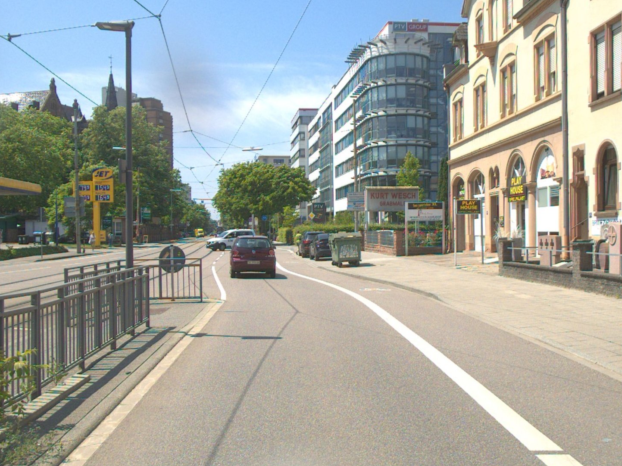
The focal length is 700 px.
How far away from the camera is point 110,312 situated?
8838 mm

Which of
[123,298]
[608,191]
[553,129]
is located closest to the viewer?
[123,298]

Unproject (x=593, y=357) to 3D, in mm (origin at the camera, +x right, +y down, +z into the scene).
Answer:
(3503, 1471, 8617)

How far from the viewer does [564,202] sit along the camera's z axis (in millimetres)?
23797

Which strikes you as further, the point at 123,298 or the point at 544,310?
the point at 544,310

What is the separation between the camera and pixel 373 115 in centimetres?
7588

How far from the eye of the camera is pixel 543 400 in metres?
6.31

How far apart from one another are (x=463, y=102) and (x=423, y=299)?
2230cm

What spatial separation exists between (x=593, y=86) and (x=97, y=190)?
60.3 m

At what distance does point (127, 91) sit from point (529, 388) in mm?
7048

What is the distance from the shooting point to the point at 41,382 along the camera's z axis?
5.91 m

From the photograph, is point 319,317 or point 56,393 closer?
point 56,393

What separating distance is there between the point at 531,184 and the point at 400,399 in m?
22.4

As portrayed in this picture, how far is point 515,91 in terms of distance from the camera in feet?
93.5

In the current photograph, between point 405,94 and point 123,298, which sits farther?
point 405,94

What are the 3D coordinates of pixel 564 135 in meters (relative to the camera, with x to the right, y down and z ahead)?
(8.66, -3.16, 23.71)

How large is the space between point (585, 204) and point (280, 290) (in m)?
11.3

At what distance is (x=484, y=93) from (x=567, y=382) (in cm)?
2799

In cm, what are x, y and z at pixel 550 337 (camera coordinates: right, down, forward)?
(347, 145, 1008)

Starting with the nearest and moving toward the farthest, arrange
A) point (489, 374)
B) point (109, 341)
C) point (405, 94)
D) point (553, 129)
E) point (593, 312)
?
point (489, 374) → point (109, 341) → point (593, 312) → point (553, 129) → point (405, 94)

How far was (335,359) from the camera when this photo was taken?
8.33 metres

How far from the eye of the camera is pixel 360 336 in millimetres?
10156

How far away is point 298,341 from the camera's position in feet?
31.6
